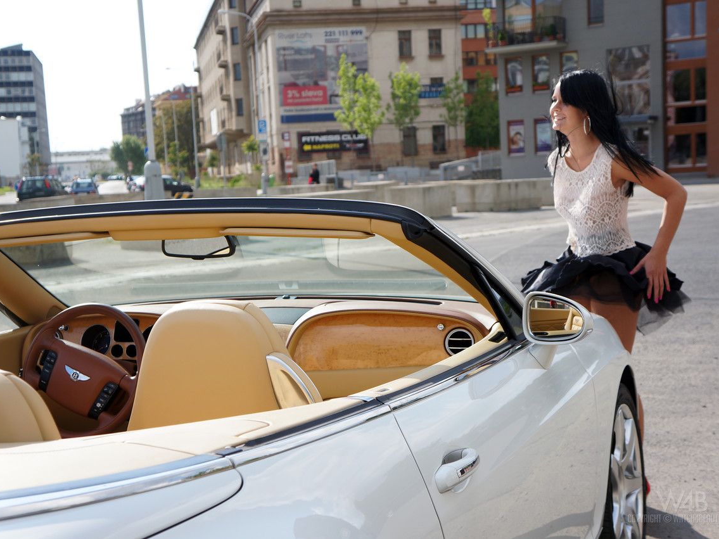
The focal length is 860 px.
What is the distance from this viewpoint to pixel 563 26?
154 ft

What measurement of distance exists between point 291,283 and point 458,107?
5616cm

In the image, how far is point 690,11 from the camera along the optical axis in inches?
1761

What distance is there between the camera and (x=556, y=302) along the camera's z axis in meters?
2.85

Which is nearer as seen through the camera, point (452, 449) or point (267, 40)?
point (452, 449)

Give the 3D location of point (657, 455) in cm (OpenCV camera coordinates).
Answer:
(153, 95, 446)

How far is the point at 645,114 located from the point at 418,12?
2408 centimetres

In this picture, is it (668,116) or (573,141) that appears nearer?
(573,141)

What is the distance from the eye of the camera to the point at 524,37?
47.4 meters

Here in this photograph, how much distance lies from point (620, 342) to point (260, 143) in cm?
3162

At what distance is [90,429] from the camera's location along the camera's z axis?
2975 millimetres

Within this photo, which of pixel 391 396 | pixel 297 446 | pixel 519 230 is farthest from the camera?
pixel 519 230

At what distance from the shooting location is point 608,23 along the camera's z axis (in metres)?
46.2

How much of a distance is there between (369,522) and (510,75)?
50482mm

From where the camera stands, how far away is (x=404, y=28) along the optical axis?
65.1 m

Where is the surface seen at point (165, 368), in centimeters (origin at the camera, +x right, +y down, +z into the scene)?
(-48, 24, 211)

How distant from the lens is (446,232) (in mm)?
2293

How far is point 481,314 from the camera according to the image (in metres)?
3.55

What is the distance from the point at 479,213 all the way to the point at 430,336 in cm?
2126

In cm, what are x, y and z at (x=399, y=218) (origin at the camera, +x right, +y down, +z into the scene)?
(10, -12, 206)

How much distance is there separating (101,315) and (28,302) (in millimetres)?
435

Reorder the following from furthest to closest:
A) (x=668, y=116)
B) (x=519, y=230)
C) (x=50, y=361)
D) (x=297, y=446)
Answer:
(x=668, y=116) > (x=519, y=230) > (x=50, y=361) > (x=297, y=446)

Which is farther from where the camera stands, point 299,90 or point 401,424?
point 299,90
